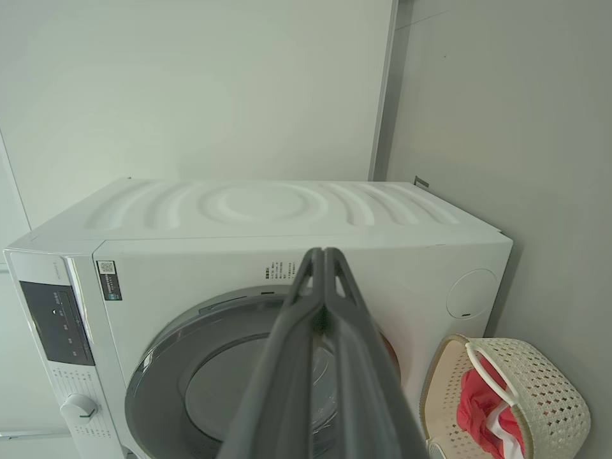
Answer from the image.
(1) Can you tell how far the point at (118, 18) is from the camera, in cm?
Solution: Maybe 88.0 cm.
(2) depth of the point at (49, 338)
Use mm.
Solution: About 544 mm.
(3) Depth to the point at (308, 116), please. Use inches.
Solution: 40.2 in.
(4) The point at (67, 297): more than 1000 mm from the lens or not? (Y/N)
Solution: N
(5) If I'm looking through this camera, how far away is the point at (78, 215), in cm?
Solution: That's 61.2 cm.
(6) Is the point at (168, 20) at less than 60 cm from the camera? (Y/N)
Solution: N
